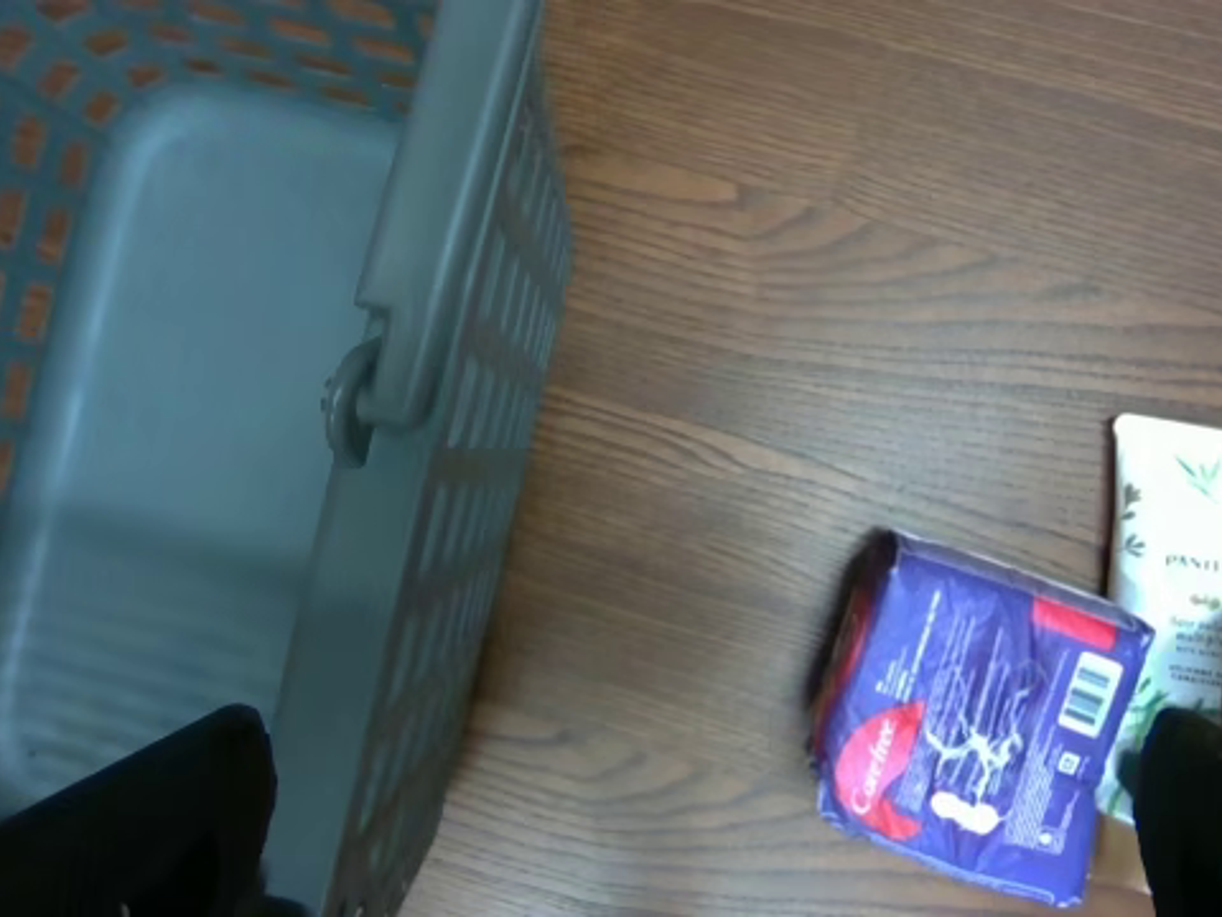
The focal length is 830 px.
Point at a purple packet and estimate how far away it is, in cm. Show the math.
Location: (978, 727)
Edge pixels: (921, 860), (1015, 569)
Span in pixels = sqrt((1015 - 921)^2 + (860 - 569)^2) = 306 px
Actual span: about 13.1 cm
Depth = focal length * actual span / span in pixels = 830 * 13.1 / 306 = 35.5 cm
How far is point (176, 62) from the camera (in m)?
0.380
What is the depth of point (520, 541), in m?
0.417
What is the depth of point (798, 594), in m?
0.410
